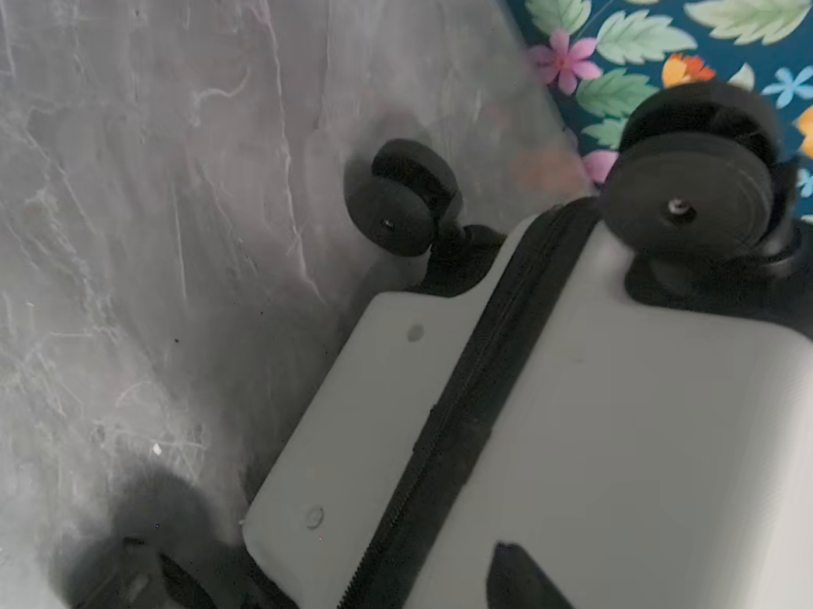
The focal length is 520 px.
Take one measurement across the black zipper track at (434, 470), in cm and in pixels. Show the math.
Real span ~ 2.3 cm
Edge pixels: (410, 458), (463, 485)
Apparent span = sqrt((463 - 410)**2 + (485 - 458)**2) = 59 px
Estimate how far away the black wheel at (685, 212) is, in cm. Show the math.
Real span ~ 4.7 cm
Edge pixels: (681, 257), (693, 131)
Apparent span = sqrt((693 - 681)**2 + (257 - 131)**2) = 127 px
Depth = focal length * real span / apparent span = 520 * 4.7 / 127 = 19.2 cm
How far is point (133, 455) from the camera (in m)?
0.262
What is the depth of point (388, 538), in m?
0.204
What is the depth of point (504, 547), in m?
0.092
